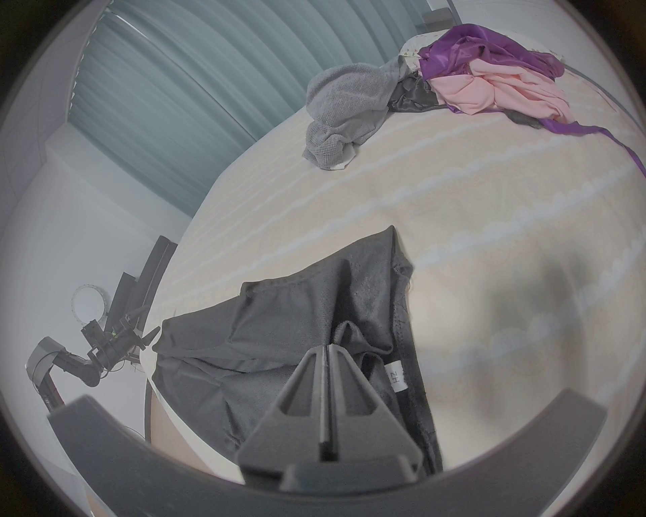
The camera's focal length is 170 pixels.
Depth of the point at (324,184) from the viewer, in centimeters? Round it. 25cm.
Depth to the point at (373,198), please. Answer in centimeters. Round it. 18cm.
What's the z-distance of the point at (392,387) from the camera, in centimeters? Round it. 9cm.
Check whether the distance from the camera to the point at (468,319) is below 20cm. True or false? True.
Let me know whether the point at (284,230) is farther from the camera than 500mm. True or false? False.
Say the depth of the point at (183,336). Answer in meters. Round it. 0.26m.
